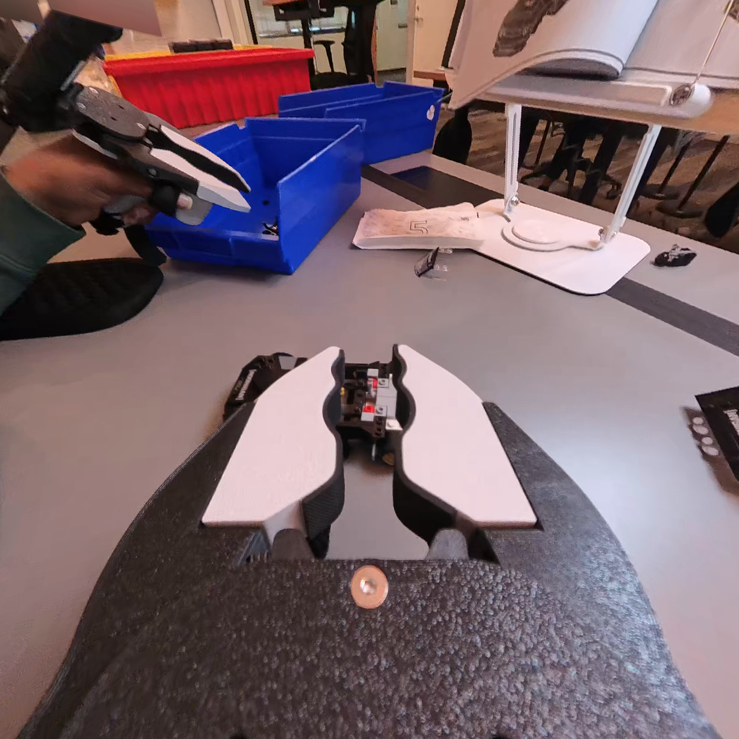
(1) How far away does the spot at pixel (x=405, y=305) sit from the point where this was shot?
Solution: 328 millimeters
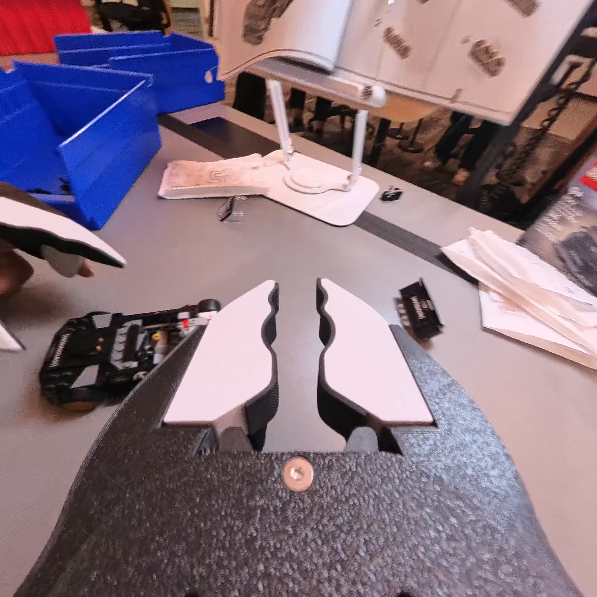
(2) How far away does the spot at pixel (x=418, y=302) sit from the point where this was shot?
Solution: 273 millimeters
